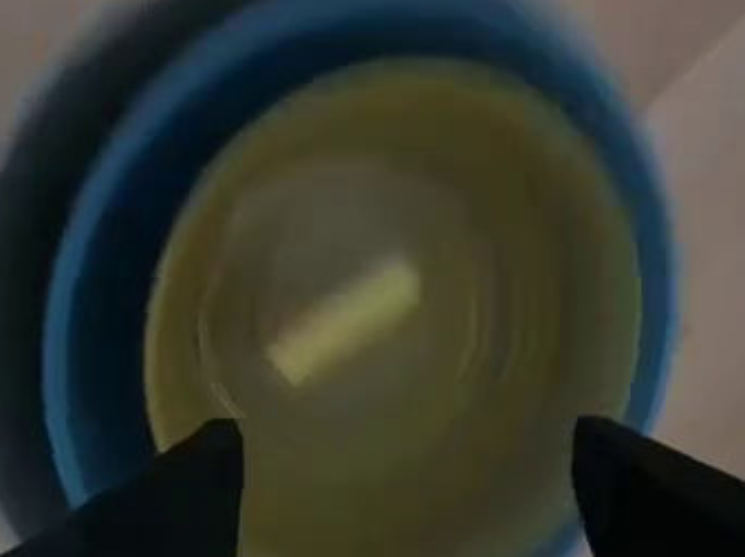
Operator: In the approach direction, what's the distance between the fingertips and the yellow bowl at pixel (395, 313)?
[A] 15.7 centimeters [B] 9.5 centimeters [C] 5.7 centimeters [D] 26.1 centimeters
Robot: B
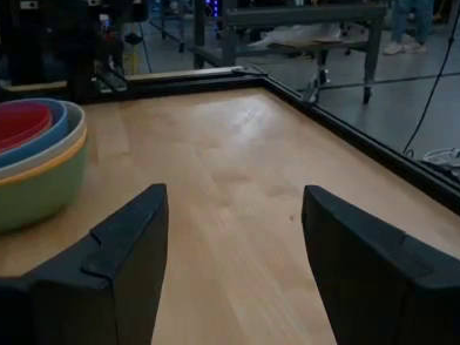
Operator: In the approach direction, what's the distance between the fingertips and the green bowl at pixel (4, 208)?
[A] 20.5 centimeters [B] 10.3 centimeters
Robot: A
